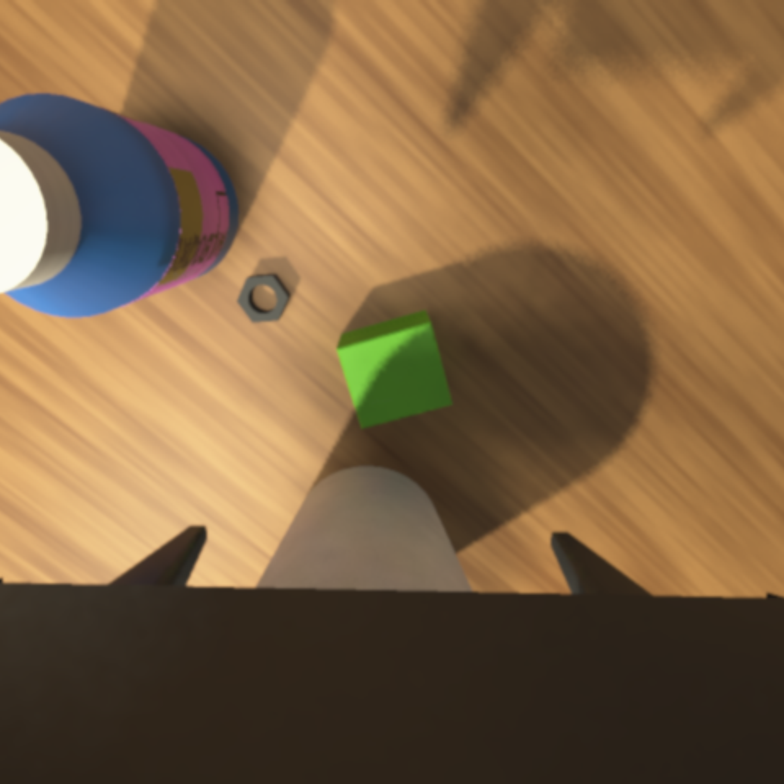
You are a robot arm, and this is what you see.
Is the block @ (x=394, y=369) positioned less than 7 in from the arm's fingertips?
Yes

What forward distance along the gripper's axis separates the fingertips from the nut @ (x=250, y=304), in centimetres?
Roughly 10.9 cm

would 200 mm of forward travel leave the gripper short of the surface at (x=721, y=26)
No

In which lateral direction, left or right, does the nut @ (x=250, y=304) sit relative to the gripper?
Left

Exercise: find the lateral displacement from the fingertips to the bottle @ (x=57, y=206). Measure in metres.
Left by 0.060 m

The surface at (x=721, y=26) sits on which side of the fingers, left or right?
Right

